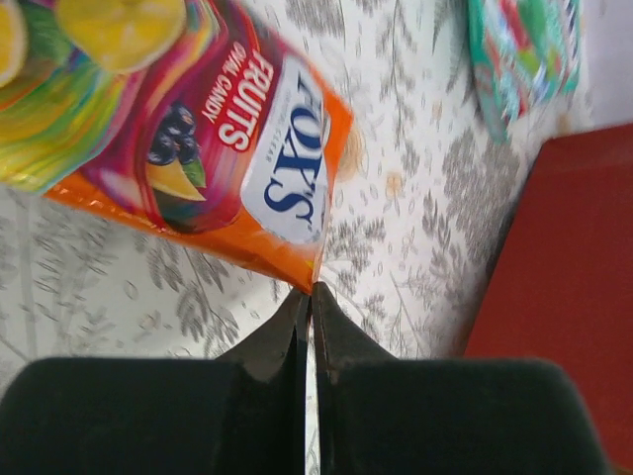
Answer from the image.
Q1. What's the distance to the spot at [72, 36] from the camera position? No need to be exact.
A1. 10 cm.

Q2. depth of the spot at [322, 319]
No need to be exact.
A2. 10 cm.

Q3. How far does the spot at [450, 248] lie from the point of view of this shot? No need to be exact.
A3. 29 cm.

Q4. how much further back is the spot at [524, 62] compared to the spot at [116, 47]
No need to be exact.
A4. 18 cm.

